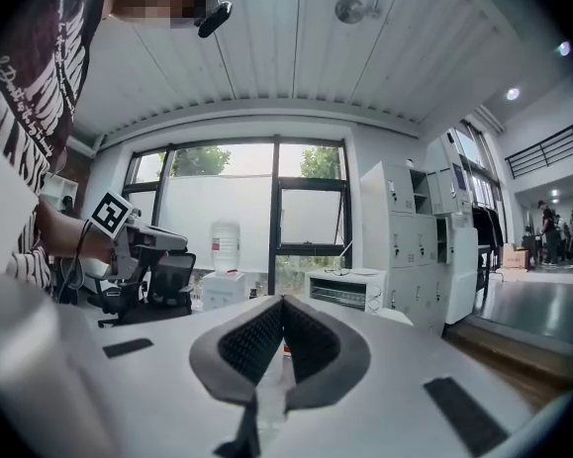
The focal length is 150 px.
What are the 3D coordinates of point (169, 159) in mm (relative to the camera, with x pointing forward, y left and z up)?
(1776, 1766, 1037)

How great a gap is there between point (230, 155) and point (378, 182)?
183.6cm

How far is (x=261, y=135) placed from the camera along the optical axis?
5.949 feet

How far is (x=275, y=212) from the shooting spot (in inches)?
67.25

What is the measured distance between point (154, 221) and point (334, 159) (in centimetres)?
263.1

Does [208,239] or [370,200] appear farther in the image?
[208,239]

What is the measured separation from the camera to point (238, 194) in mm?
1778

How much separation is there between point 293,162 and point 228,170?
0.884m

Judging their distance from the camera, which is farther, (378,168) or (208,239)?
(208,239)

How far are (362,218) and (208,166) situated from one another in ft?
6.773

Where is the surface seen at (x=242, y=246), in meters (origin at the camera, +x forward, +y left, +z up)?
(1.728, 0.516, -0.214)

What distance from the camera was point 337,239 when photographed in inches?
76.43

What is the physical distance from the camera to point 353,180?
1646mm

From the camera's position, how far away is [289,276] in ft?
5.952

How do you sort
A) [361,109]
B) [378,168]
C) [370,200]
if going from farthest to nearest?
1. [361,109]
2. [370,200]
3. [378,168]

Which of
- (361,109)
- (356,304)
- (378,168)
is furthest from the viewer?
(361,109)

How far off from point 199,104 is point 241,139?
776 mm

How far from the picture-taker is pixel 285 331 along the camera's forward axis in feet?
0.333

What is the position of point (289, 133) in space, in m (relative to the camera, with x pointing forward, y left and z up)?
(1.783, -0.045, 1.282)

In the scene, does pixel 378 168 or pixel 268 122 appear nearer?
pixel 378 168

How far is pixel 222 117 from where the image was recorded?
1.525 meters

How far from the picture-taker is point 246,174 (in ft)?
5.942

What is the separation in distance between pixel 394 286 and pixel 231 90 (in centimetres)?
261.2
